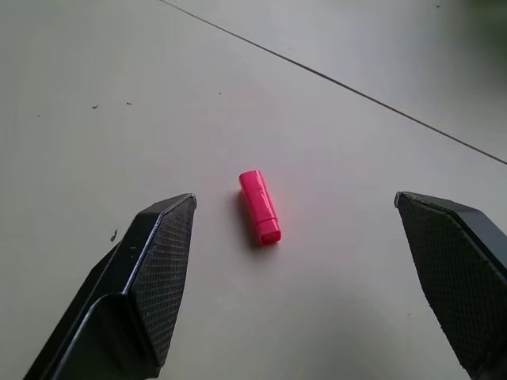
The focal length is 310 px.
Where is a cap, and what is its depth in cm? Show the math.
Location: (261, 207)
Endpoints: (249, 171), (271, 244)
Size in pixels = √((271 - 249)² + (244 - 171)²) = 76 px
True size ≈ 3.4 cm
Distance from the camera = focal length × true size / size in pixels = 310 × 3.4 / 76 = 13.9 cm
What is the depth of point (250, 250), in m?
0.129
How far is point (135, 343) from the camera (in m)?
0.062
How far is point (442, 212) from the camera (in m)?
0.076
